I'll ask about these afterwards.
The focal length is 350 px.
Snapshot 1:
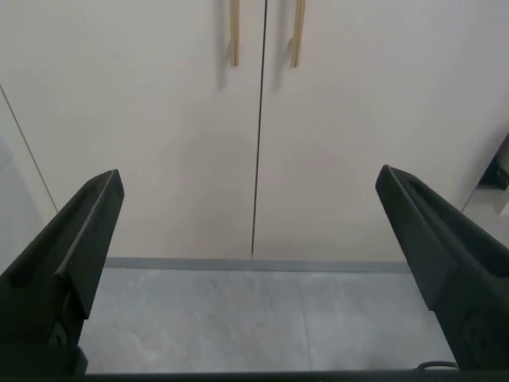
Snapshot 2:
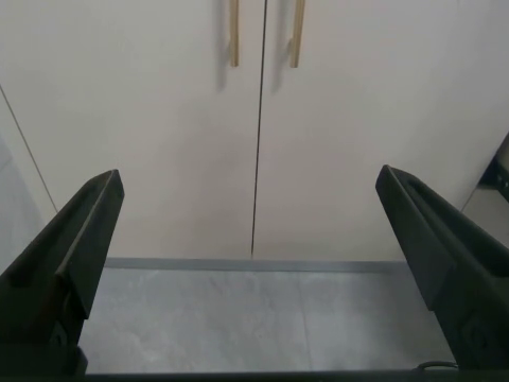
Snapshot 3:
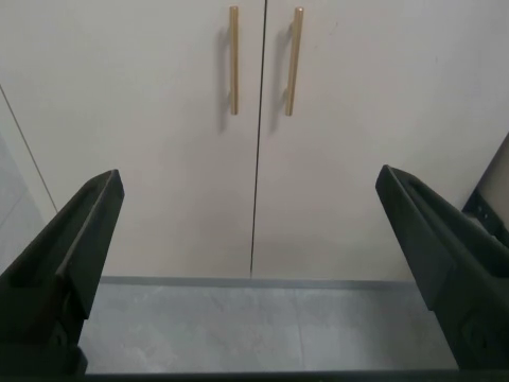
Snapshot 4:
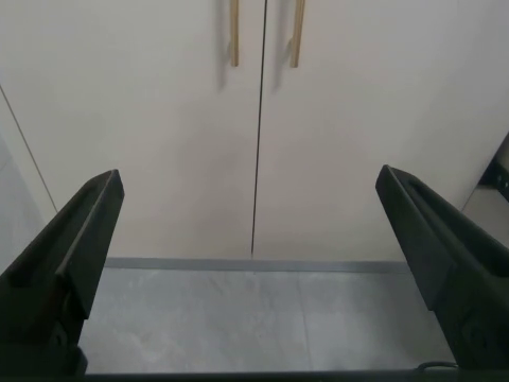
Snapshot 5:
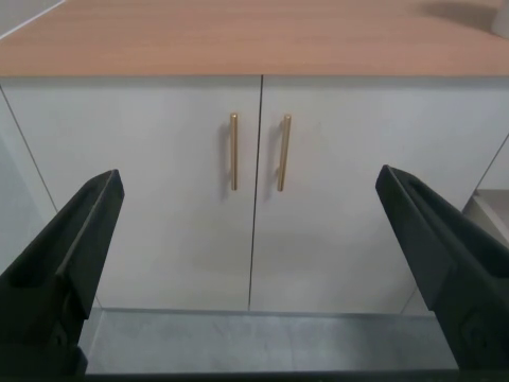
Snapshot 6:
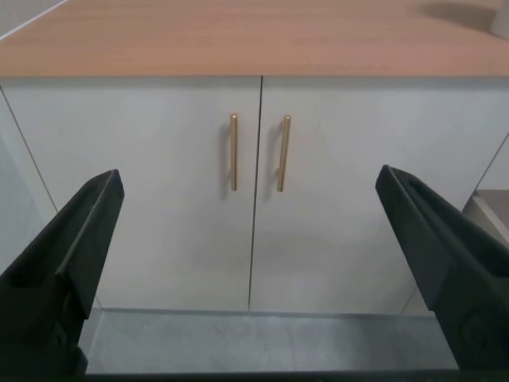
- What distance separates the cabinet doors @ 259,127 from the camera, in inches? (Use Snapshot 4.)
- 22.3 inches.
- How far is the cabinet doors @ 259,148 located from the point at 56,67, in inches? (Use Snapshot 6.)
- 13.0 inches.
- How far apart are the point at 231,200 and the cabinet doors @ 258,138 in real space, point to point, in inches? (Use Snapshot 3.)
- 5.8 inches.
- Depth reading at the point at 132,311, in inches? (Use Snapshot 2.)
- 31.3 inches.
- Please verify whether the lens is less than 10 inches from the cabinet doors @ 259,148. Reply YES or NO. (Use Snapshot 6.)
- NO.
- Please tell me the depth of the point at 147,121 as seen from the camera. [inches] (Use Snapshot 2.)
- 21.5 inches.
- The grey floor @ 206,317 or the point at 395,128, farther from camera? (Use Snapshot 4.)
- The grey floor @ 206,317.
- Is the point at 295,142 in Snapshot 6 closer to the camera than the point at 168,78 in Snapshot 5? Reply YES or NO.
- NO.
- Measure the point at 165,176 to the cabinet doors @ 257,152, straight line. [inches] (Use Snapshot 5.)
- 6.8 inches.
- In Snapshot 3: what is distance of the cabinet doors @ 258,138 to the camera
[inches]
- 22.7 inches.
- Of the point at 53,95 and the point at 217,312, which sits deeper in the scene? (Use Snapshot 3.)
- The point at 217,312.
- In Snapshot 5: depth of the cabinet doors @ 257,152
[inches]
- 23.3 inches.
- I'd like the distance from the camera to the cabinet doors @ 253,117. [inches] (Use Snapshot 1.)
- 21.8 inches.
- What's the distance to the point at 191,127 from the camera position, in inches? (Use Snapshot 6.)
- 21.7 inches.
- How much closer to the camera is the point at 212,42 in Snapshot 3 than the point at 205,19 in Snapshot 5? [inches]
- 9.8 inches.
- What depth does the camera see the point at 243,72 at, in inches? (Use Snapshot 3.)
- 19.7 inches.
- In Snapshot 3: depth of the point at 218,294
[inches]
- 36.2 inches.
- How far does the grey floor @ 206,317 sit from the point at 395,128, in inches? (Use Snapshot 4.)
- 22.4 inches.
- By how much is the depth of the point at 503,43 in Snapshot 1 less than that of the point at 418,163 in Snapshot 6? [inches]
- 4.8 inches.
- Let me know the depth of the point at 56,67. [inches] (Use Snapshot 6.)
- 18.5 inches.
